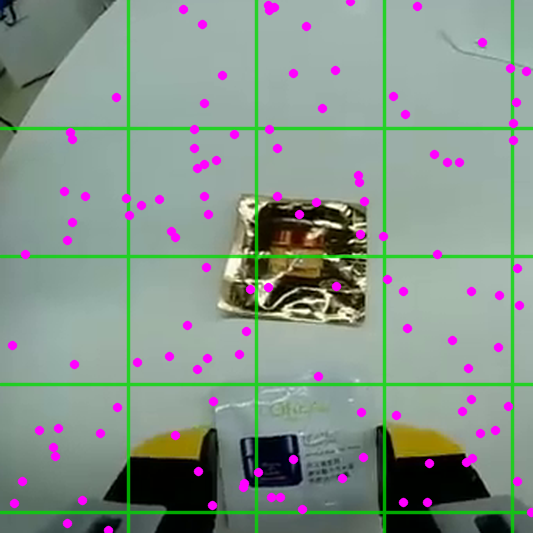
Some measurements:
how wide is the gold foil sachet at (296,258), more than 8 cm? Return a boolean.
false
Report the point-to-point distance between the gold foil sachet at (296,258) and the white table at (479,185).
12.1 cm
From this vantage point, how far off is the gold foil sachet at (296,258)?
15.1 cm
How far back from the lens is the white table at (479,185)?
17.1 cm
